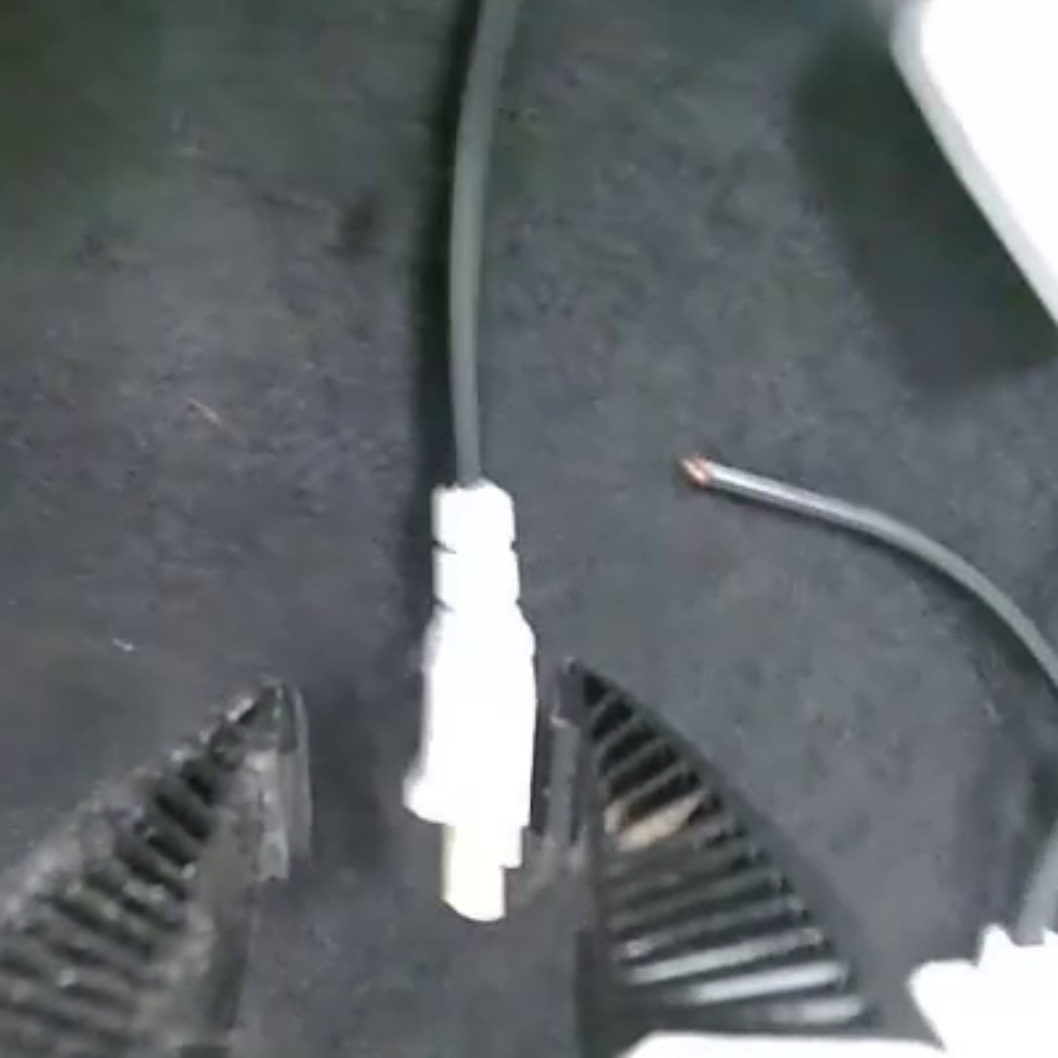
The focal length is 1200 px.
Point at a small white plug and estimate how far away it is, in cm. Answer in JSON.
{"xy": [499, 671], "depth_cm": 14.9}
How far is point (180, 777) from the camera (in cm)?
11.3
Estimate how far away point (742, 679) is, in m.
0.164
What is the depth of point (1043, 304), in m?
0.151
